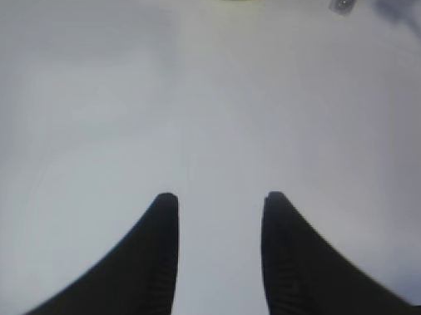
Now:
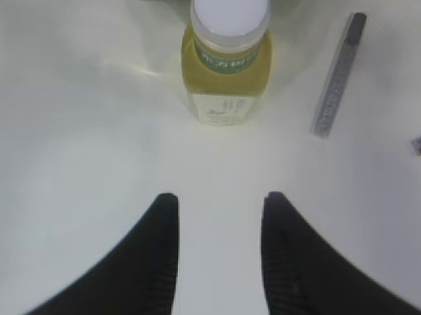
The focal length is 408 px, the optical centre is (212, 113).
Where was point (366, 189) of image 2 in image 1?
[386, 70]
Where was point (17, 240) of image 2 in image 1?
[23, 117]
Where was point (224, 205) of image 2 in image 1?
[233, 86]
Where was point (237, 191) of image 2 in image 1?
[248, 72]
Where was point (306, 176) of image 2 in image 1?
[322, 57]
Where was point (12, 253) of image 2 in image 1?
[18, 130]
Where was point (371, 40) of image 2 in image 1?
out of view
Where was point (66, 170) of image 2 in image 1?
[67, 47]
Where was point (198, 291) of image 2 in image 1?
[206, 168]
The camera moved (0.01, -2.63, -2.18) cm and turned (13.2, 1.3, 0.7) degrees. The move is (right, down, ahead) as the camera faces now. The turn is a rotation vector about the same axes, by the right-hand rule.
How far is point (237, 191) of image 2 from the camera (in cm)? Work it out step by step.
Same point in image 1: (248, 72)
Lens distortion: small
Corrected for the turn = (248, 72) rotated by (-13.2, -1.3, -0.7) degrees = (239, 166)
Parallax in y = 166 - 191 = -25 px
Pixels from centre = 166 - 113 = 53 px
Depth = (focal length * move down - pixels from centre * move ahead) / parallax = (408 * (-2.63) - 53 * (-2.18)) / (-25) = (-1073.04 - (-115.54)) / (-25) = -957.5 / (-25) = 38.3 cm
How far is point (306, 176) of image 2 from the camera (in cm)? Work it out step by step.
Same point in image 1: (322, 57)
Lens distortion: small
Corrected for the turn = (322, 57) rotated by (-13.2, -1.3, -0.7) degrees = (311, 150)
Parallax in y = 150 - 176 = -26 px
Pixels from centre = 150 - 113 = 37 px
Depth = (focal length * move down - pixels from centre * move ahead) / parallax = (408 * (-2.63) - 37 * (-2.18)) / (-26) = (-1073.04 - (-80.66)) / (-26) = -992.38 / (-26) = 38.2 cm
